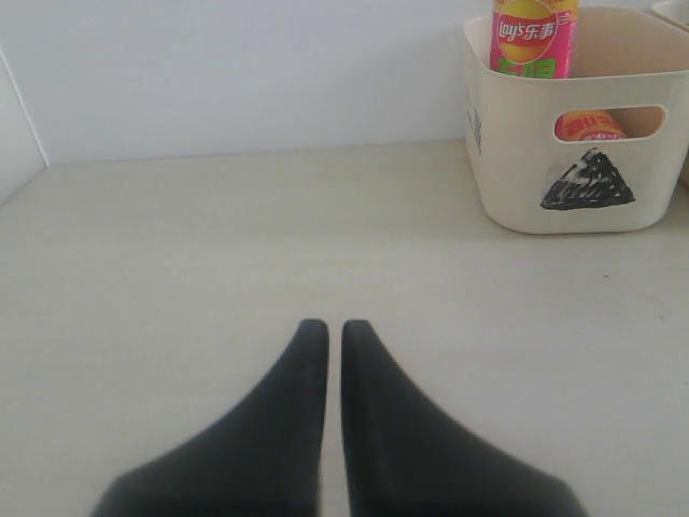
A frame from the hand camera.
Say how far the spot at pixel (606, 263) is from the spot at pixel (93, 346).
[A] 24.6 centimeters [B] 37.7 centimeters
B
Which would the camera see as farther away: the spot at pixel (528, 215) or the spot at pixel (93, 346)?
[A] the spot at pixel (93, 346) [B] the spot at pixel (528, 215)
B
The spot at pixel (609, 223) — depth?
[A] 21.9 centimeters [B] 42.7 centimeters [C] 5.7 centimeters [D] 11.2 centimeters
B
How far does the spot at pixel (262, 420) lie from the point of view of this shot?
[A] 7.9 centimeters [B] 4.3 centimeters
A
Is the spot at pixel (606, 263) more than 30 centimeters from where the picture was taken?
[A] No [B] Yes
B
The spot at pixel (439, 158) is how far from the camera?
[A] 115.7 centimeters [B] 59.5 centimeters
B
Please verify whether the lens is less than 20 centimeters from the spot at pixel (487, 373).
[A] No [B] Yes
A
